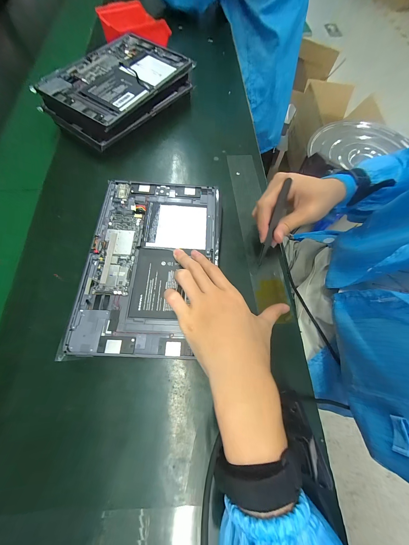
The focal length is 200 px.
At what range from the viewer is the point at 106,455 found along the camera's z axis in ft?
0.698

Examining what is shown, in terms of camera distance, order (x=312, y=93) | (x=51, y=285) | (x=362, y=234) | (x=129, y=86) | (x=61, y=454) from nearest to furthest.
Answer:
(x=61, y=454), (x=51, y=285), (x=362, y=234), (x=129, y=86), (x=312, y=93)

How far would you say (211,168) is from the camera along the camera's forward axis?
37.3 cm

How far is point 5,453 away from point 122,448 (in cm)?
12.7

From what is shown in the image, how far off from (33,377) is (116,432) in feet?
0.398

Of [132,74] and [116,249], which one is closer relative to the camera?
[116,249]

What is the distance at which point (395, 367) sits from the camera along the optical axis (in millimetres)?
191

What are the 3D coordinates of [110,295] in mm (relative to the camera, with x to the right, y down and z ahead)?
(-117, 29, 248)

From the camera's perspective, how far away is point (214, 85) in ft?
1.551

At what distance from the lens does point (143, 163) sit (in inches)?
14.66

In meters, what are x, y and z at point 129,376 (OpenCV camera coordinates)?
(-0.091, 0.127, 0.241)

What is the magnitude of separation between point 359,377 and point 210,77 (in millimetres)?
660

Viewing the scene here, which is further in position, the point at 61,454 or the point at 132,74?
the point at 132,74

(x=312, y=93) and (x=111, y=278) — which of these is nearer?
(x=111, y=278)

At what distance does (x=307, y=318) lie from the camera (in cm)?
35.8

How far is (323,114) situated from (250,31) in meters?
0.663

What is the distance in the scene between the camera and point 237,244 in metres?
0.315

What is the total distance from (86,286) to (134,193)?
0.159 meters

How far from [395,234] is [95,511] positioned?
1.458 ft

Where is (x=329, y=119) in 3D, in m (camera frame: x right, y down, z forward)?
(0.674, -0.825, 1.075)

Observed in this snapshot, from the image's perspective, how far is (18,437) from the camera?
22.0 cm

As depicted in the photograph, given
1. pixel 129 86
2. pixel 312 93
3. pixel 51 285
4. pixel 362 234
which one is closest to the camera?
pixel 51 285

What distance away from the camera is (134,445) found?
0.214m
